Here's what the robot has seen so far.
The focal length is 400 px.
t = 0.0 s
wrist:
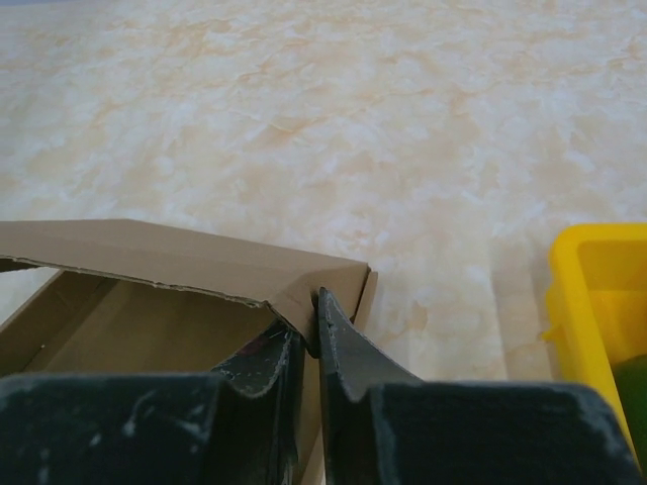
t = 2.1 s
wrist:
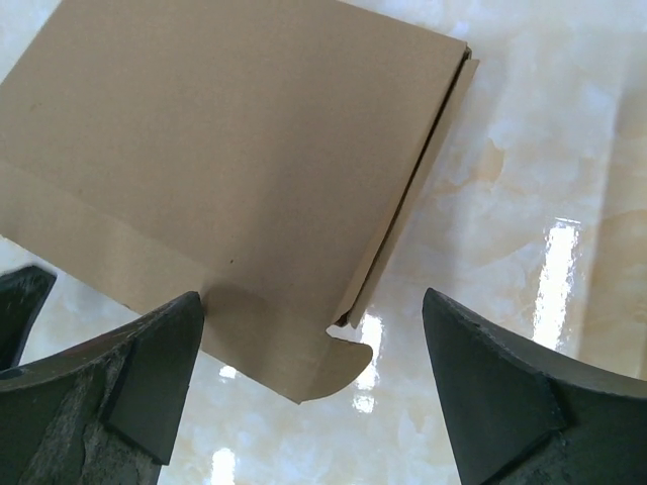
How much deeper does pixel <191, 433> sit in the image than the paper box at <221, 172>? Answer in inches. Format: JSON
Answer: {"answer_in": 3.7}
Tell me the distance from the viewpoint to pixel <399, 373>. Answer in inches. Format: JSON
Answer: {"answer_in": 8.5}
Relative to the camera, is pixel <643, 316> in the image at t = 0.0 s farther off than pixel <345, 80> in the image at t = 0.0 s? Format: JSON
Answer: {"answer": false}
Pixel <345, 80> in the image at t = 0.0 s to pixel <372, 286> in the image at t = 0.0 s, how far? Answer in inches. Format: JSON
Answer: {"answer_in": 8.8}
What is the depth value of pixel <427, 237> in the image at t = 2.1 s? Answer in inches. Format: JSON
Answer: {"answer_in": 8.1}
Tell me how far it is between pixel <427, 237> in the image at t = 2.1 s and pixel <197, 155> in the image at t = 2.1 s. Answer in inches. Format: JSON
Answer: {"answer_in": 4.7}
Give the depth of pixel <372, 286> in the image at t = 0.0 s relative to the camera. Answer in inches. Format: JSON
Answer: {"answer_in": 10.7}
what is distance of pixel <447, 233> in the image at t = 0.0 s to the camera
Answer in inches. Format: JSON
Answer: {"answer_in": 11.5}
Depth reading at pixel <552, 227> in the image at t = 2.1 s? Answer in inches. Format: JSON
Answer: {"answer_in": 7.4}
